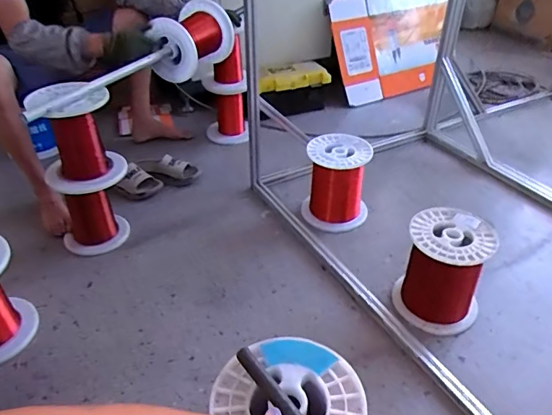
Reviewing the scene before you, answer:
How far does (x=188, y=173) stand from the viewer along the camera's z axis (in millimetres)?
1648

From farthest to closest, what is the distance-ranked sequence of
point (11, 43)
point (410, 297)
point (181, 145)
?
1. point (181, 145)
2. point (11, 43)
3. point (410, 297)

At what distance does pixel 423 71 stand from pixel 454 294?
1433 mm

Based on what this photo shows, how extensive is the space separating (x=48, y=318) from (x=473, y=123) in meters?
1.732

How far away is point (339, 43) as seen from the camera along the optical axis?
2093mm

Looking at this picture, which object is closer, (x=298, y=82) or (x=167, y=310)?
(x=167, y=310)

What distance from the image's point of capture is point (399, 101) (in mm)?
2252

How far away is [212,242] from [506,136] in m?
1.318

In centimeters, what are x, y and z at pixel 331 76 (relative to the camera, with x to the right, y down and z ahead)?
(24.1, -57.0, 201.6)

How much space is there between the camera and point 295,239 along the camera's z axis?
1373 millimetres

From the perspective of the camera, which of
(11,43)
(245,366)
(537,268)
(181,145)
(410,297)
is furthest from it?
(181,145)

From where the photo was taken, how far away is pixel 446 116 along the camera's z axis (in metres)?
1.938

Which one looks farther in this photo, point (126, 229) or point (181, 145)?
point (181, 145)

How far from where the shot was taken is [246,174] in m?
1.634

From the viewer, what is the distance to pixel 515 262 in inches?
52.01

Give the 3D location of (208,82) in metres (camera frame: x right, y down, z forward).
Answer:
(-0.269, -0.497, 1.851)

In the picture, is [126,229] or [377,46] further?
[377,46]

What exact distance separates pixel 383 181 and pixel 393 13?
34.62 inches

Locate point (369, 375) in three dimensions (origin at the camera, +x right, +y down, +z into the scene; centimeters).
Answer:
(20.6, 37.0, 101.7)

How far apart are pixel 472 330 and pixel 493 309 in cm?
11.3

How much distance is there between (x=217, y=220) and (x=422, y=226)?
0.651m

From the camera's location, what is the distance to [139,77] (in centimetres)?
173.8

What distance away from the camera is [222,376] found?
541 millimetres
